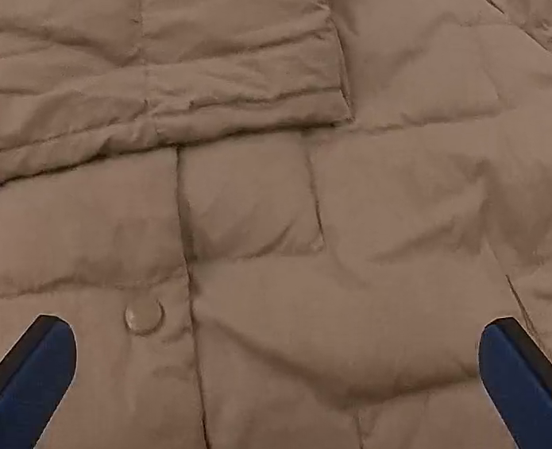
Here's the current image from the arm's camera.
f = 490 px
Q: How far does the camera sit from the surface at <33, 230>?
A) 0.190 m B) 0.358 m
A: A) 0.190 m
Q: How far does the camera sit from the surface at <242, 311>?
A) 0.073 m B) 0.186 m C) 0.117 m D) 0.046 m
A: B) 0.186 m
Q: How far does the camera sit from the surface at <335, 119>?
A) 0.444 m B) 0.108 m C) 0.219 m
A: C) 0.219 m
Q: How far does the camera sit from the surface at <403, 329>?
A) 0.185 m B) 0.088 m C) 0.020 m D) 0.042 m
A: A) 0.185 m
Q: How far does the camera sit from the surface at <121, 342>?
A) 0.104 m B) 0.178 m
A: B) 0.178 m
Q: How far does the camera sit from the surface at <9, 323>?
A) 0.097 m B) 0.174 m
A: B) 0.174 m
